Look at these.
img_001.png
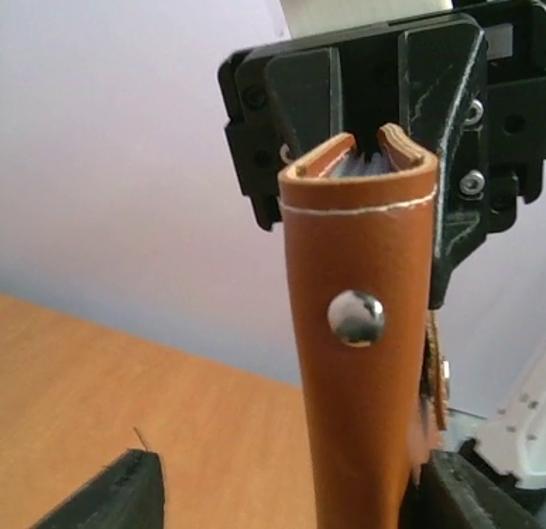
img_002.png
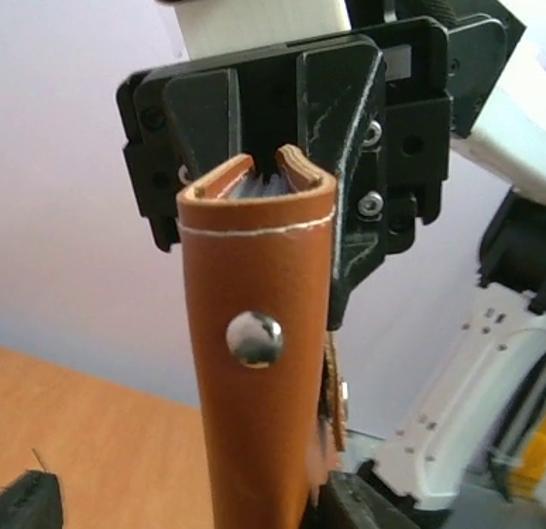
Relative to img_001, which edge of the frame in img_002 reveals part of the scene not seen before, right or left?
Right.
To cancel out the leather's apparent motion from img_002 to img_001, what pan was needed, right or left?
Right.
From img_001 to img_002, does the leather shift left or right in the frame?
Left.
